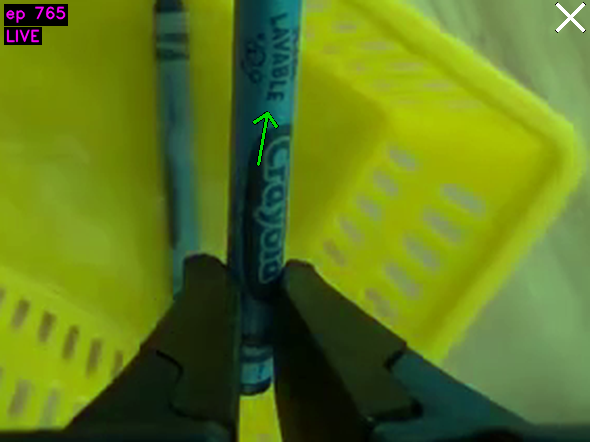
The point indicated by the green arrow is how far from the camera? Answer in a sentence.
The camera is 3.5 inches from the point indicated by the green arrow.
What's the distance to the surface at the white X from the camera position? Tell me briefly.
Somewhere near 7.2 inches.
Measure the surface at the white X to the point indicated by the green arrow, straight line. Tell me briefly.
Roughly 5.0 inches in a straight line.
